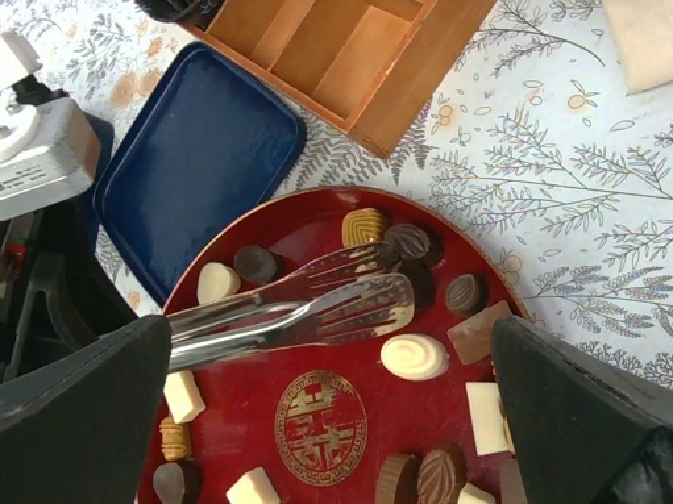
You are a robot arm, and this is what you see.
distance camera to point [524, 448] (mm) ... 125
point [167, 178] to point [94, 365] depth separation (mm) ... 393
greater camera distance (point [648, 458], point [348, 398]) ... point [348, 398]
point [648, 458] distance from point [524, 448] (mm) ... 51
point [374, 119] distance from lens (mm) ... 348
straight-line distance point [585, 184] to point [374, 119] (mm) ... 126
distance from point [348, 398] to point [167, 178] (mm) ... 264
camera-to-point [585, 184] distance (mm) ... 304
